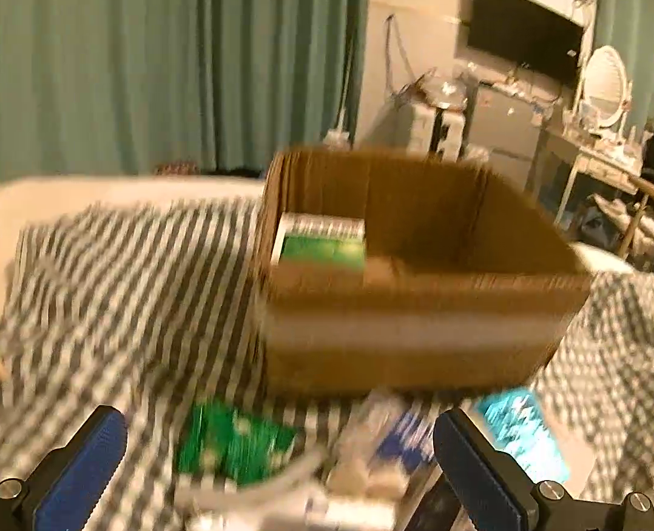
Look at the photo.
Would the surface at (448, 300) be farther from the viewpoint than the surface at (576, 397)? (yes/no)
no
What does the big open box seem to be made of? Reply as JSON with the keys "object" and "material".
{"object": "open box", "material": "cardboard"}
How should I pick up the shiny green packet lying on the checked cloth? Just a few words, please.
Pinch it gently, without squeezing hard.
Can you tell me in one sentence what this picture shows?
An open box sits on a bed with a checked cover, with several packets and other small items in front of it, gripper fingers at the bottom edges, and a mirror, a fridge and a wall-mounted screen in the background.
